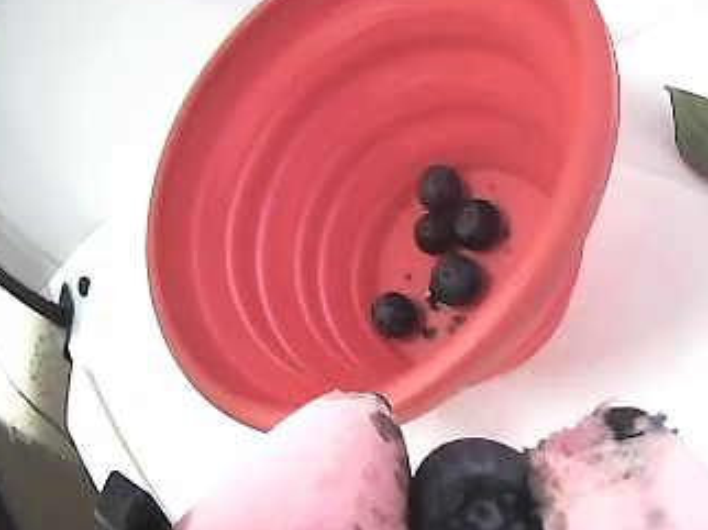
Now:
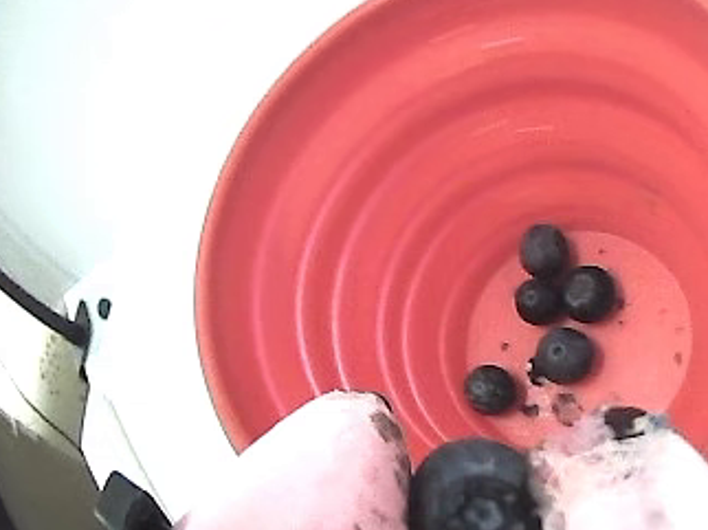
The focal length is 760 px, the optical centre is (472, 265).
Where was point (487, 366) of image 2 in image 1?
[389, 293]
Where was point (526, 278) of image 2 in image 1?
[423, 212]
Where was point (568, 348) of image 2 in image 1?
[456, 271]
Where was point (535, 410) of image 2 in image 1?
[433, 332]
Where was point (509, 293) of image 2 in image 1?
[408, 227]
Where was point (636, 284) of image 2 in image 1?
[518, 214]
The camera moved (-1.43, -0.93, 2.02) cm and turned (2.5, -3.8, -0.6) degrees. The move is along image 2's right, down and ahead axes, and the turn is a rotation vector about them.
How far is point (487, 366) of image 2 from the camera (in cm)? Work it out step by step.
In image 1: (389, 293)
Lens distortion: small
With the camera's turn undone = (389, 293) rotated by (-2.5, 3.8, 0.6) degrees = (439, 325)
Shift in x = 439 - 487 = -48 px
Pixels from centre = 439 - 472 = -33 px
Depth = (focal length * move right - pixels from centre * move ahead) / shift = (760 * (-1.43) - (-33) * 2.02) / (-48) = (-1086.8 - (-66.66)) / (-48) = -1020.14 / (-48) = 21.3 cm
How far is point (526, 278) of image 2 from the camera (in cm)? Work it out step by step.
In image 1: (423, 212)
Lens distortion: small
With the camera's turn undone = (423, 212) rotated by (-2.5, 3.8, 0.6) degrees = (474, 245)
Shift in x = 474 - 526 = -52 px
Pixels from centre = 474 - 472 = 2 px
Depth = (focal length * move right - pixels from centre * move ahead) / shift = (760 * (-1.43) - 2 * 2.02) / (-52) = (-1086.8 - 4.04) / (-52) = -1090.84 / (-52) = 21.0 cm
